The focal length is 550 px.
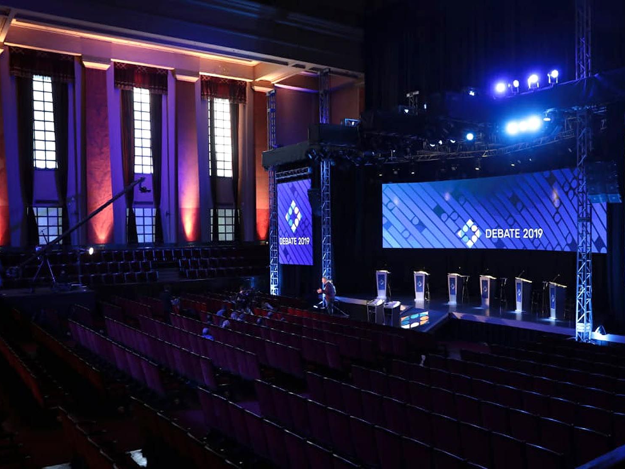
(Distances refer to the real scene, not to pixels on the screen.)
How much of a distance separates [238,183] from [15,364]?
13.6m

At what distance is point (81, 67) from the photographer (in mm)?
17325

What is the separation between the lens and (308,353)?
8060 mm

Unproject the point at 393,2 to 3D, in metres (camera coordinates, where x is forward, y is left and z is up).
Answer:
(15.98, -2.35, 6.75)

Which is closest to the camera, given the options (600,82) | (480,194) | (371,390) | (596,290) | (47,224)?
(371,390)

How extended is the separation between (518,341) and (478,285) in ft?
14.1

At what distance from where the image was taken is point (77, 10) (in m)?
14.6

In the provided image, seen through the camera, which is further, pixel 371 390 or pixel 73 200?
pixel 73 200

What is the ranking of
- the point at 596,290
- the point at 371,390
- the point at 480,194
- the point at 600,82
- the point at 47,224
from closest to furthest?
the point at 371,390, the point at 600,82, the point at 596,290, the point at 480,194, the point at 47,224

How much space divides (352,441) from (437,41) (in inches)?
490

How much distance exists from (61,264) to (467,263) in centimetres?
1118

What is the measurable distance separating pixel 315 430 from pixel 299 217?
1236 centimetres

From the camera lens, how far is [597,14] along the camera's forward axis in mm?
10610

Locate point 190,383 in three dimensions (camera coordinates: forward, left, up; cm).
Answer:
(720, 157, -192)

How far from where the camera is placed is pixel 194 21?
1601cm

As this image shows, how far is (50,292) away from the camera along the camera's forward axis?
12376 mm

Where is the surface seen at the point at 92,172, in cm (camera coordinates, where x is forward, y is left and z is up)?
(1747, 679, 192)

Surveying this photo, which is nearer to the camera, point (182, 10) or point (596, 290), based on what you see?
point (596, 290)

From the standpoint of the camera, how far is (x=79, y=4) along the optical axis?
575 inches

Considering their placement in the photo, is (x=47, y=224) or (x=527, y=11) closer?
(x=527, y=11)

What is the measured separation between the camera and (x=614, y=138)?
8.74 m

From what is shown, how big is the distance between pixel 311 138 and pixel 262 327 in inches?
196

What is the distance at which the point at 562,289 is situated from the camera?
11.2 meters
